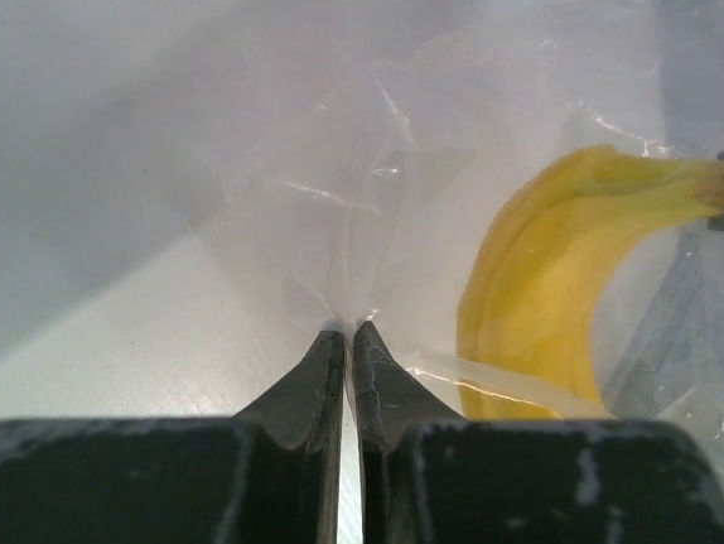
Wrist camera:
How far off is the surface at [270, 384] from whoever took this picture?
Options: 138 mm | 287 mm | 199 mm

199 mm

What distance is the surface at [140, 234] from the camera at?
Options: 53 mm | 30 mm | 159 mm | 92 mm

159 mm

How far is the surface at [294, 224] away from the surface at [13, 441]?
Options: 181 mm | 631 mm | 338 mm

181 mm

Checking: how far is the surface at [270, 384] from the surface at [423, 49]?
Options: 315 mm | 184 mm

184 mm

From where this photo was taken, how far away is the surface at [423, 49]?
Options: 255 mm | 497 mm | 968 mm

255 mm

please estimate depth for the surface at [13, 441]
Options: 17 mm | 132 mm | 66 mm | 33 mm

33 mm

